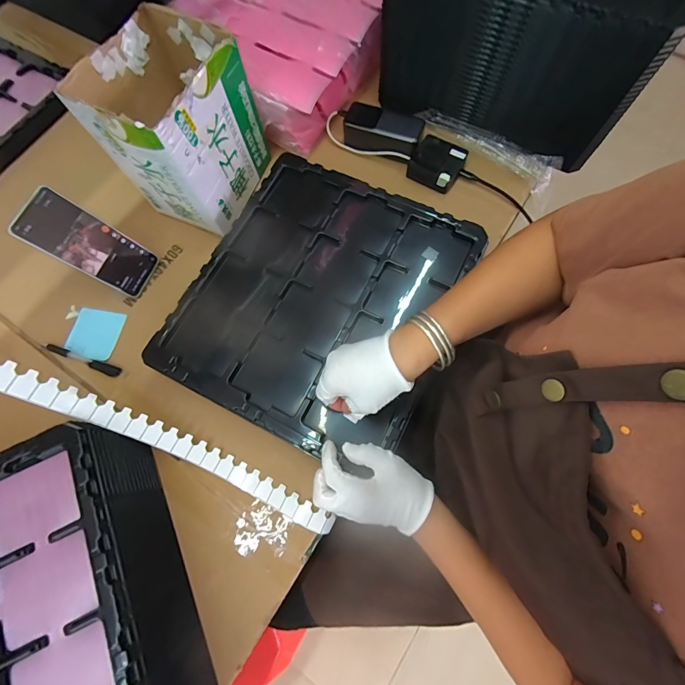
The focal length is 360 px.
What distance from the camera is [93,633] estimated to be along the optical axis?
0.330 meters

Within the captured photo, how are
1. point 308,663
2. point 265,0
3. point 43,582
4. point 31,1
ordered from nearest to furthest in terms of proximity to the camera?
1. point 43,582
2. point 265,0
3. point 31,1
4. point 308,663

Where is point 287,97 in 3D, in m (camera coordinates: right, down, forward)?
(-0.084, -0.374, 0.539)

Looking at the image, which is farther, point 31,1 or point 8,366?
point 31,1

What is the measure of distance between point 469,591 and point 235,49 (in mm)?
691

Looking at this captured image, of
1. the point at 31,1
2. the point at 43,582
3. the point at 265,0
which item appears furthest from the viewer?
the point at 31,1

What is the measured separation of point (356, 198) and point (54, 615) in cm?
58.0

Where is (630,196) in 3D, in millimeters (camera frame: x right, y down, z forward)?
(222, -113, 271)

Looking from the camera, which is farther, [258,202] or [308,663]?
[308,663]

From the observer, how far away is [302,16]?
1.919ft

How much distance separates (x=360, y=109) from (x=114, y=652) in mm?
757

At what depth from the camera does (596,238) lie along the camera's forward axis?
294 mm

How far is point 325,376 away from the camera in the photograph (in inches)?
14.89

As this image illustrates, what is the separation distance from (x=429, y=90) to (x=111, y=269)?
0.596 metres

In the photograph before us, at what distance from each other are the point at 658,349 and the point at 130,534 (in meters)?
0.520

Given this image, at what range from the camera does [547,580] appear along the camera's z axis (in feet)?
0.902

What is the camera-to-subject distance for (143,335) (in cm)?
54.7

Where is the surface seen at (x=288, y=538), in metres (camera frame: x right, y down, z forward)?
(-0.068, 0.246, 0.453)

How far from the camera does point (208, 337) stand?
475 millimetres

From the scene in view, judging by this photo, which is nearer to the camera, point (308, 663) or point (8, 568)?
point (8, 568)

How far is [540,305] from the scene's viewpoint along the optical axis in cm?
37.6

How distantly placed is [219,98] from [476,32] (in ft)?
1.203

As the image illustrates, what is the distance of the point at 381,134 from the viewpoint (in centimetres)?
57.8
